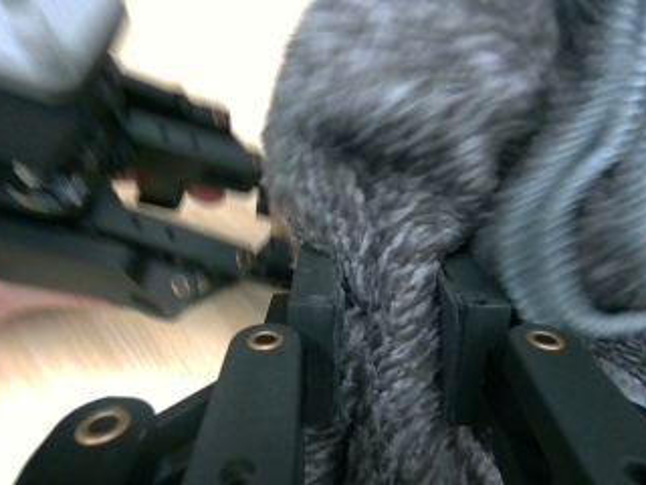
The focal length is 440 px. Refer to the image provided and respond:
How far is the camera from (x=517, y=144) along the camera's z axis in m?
0.085

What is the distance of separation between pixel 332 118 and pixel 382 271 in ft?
0.105

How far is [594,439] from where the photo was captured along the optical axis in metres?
0.051

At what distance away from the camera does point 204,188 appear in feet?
0.565

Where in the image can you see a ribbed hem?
(610, 152)

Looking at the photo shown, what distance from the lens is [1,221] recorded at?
109 millimetres

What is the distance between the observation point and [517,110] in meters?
0.082

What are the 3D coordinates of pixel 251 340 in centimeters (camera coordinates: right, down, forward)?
(-1.2, 1.7, 7.5)

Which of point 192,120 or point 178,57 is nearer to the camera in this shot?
point 192,120

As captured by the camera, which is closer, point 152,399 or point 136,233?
point 136,233

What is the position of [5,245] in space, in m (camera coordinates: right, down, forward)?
(-0.076, 0.001, 0.108)

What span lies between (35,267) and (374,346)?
9.0 centimetres

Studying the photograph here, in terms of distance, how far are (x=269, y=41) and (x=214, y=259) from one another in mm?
198

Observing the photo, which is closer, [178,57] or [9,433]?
[9,433]

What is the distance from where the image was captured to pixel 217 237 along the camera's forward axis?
0.463 ft

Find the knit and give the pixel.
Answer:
(388, 203)

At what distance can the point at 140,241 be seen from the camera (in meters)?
0.125

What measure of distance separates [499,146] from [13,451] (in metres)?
0.215

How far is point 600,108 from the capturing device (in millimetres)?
79
